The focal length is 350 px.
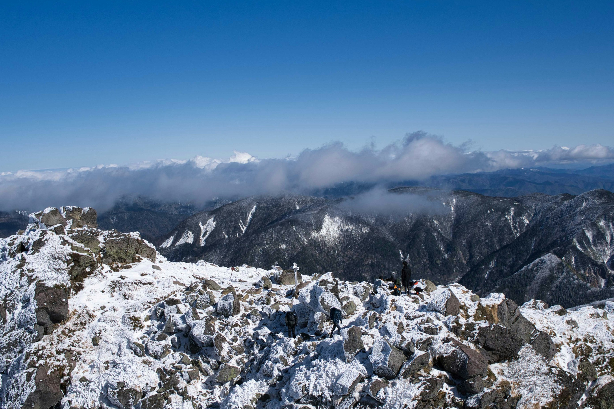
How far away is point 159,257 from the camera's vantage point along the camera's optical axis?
38.8 metres

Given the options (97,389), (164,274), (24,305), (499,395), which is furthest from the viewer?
(164,274)

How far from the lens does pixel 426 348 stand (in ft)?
66.1

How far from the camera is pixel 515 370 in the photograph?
20.0 m

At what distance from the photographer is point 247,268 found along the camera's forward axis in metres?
38.6

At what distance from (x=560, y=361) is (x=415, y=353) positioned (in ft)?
35.4

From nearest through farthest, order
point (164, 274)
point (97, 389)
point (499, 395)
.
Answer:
point (499, 395), point (97, 389), point (164, 274)

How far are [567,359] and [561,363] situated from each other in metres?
1.03

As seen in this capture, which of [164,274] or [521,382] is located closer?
[521,382]

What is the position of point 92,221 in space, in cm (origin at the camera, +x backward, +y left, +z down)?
(-3920, 2372, 221)

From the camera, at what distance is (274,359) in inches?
891

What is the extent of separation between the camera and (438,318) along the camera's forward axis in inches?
890

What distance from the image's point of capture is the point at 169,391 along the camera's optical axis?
22047mm

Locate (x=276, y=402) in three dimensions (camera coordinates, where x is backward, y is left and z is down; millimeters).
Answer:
(-20233, 1785, 11961)

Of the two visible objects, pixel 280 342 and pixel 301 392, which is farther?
pixel 280 342

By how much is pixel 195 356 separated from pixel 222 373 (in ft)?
9.46

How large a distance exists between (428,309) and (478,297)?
4.51 m

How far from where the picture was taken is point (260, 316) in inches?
1079

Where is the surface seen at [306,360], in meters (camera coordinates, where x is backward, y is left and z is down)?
(-21.74, -0.03, 10.13)

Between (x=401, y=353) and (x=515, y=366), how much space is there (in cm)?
727

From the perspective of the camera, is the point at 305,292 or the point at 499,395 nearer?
the point at 499,395

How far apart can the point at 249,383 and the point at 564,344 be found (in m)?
21.9

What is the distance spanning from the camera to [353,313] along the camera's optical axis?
25.2 meters
